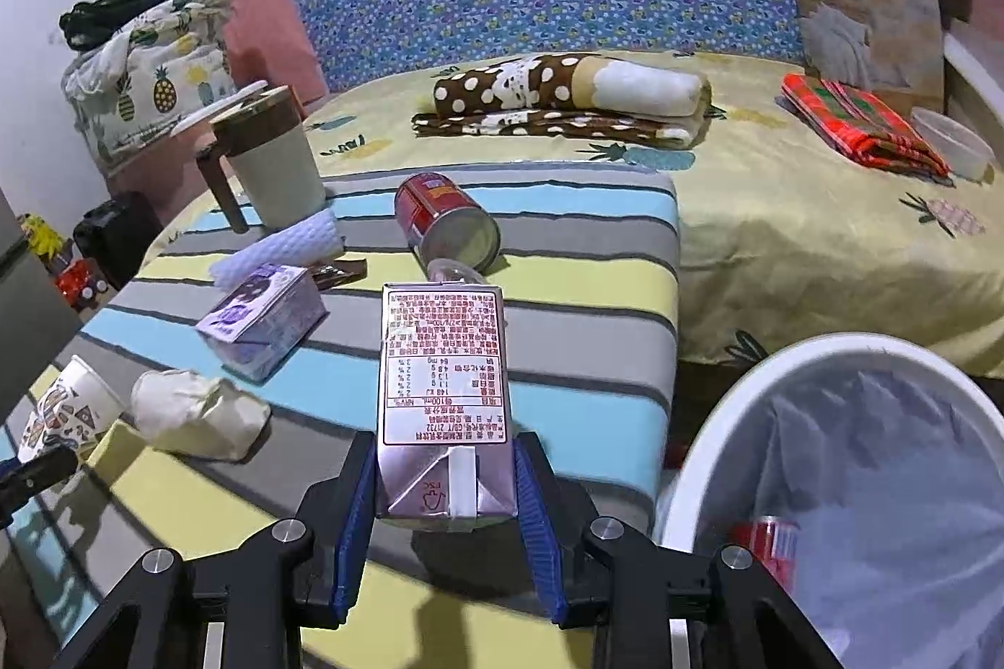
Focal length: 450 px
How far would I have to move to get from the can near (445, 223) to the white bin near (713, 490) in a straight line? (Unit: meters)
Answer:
~0.199 m
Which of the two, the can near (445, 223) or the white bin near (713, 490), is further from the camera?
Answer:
The can
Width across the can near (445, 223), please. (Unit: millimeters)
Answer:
~47 mm
